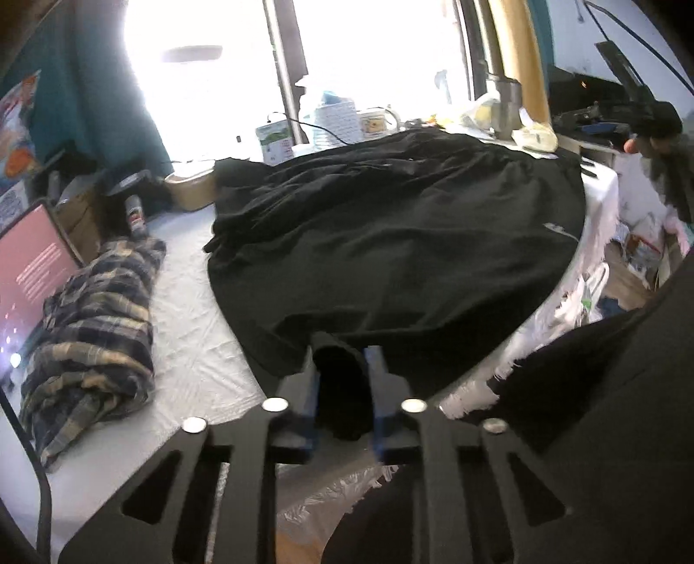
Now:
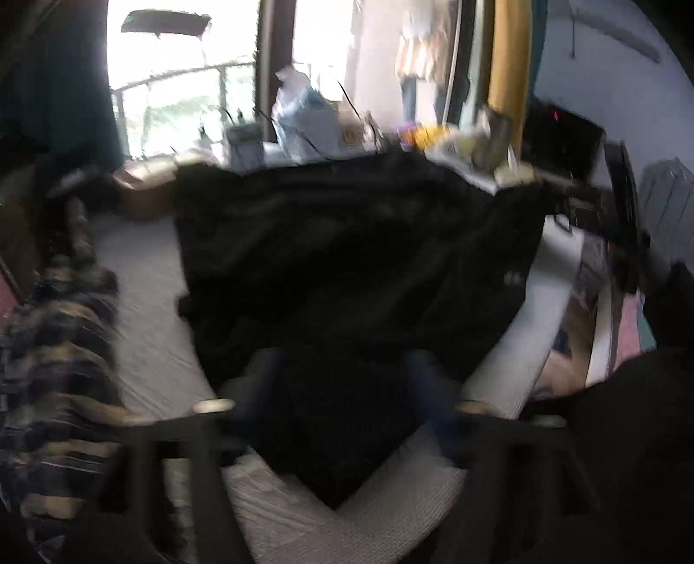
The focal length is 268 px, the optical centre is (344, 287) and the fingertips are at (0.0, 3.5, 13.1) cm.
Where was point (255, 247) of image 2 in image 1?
[268, 200]
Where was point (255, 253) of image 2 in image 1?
[267, 203]
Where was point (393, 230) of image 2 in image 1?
[396, 179]
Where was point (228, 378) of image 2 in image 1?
[225, 278]
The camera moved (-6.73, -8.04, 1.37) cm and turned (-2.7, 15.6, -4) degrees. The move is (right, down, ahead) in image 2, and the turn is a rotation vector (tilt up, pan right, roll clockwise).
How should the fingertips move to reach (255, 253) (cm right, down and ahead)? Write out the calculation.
In image 1: (267, 203)
Lens distortion: too large to triangulate
Estimated depth ≈ 22.1 cm
Right of the camera ≈ -7.7 cm
Down from the camera ≈ -2.9 cm
Offset = (right, down, depth) − fingertips = (-7.7, -2.9, 22.1) − (0.0, 3.5, 13.1) = (-7.7, -6.4, 9.0) cm
Between the fingers? no
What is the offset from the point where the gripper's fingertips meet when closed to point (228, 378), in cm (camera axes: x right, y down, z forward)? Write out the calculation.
In image 1: (225, 278)
Lens distortion: too large to triangulate
Estimated depth ≈ 15.6 cm
Right of the camera ≈ -7.6 cm
Down from the camera ≈ 5.9 cm
Offset = (right, down, depth) − fingertips = (-7.6, 5.9, 15.6) − (0.0, 3.5, 13.1) = (-7.6, 2.4, 2.5) cm
Between the fingers? no
